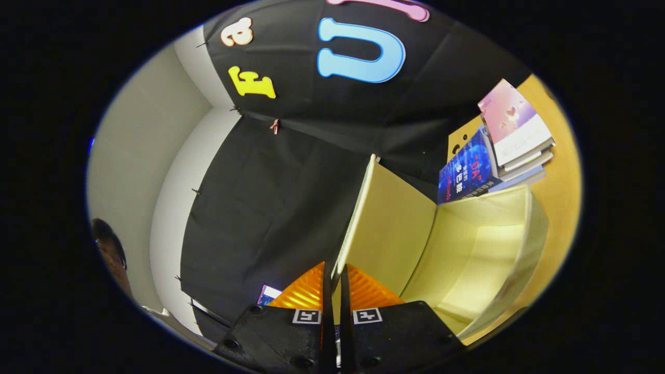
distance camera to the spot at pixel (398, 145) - 0.872m
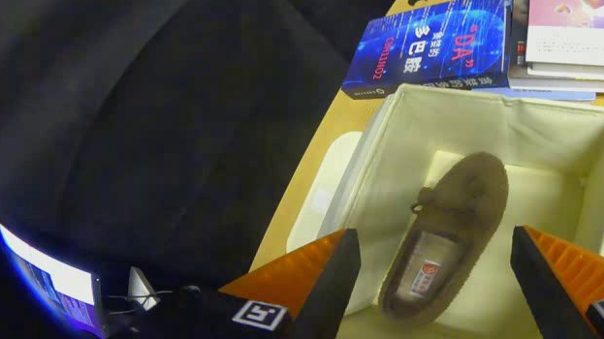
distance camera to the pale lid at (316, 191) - 0.542m
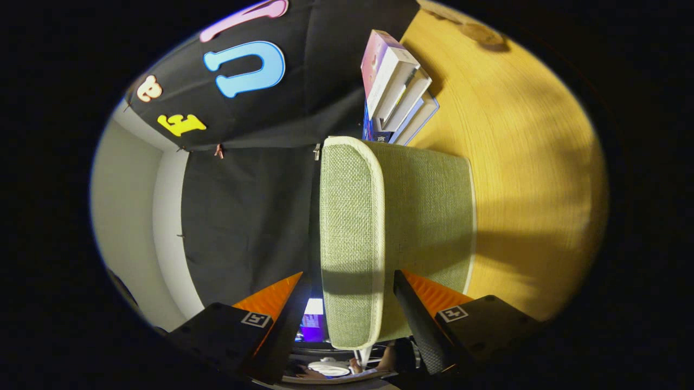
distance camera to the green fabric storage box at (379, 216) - 0.130m
